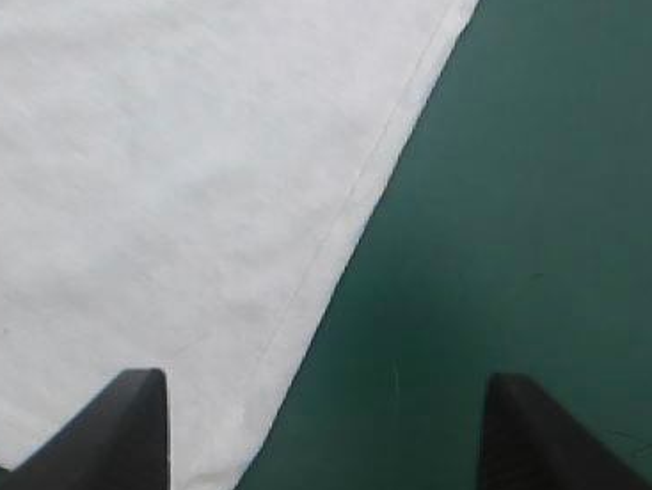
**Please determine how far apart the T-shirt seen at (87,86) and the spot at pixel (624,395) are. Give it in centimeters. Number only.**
20.5

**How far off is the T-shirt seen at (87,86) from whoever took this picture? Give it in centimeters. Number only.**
29.8

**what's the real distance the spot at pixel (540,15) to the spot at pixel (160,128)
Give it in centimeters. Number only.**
13.4

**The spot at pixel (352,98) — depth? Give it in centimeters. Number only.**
29.5

